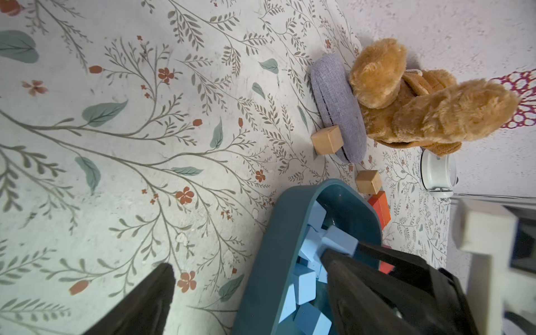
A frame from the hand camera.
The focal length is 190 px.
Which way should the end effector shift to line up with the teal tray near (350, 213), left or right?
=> Right
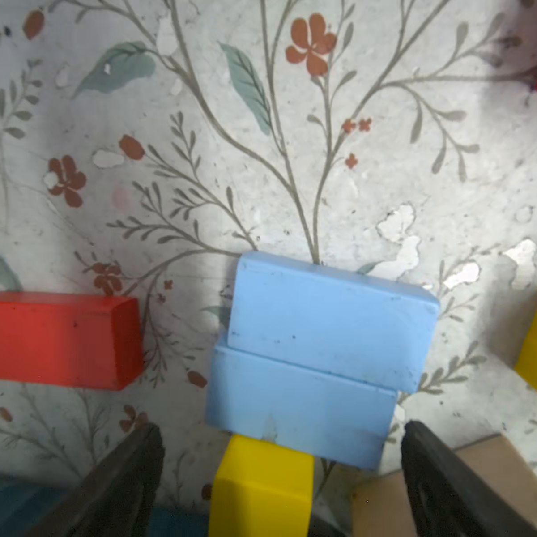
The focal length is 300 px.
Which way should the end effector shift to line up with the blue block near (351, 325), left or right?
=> Right
